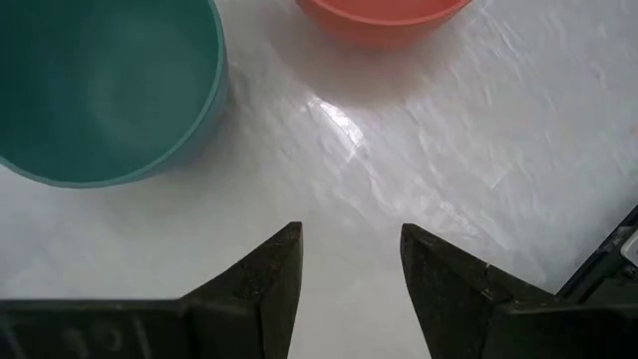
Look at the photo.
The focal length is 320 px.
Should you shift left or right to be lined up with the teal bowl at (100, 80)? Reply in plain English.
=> I'm going with left.
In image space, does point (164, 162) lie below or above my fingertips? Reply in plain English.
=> In the picture, point (164, 162) is above the fingertips.
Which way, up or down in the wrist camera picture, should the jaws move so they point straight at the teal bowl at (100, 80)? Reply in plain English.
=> The gripper should go up.
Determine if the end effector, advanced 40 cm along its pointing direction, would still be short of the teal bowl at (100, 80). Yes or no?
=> no
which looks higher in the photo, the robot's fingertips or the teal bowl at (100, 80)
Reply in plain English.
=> The teal bowl at (100, 80) is higher in the photo.
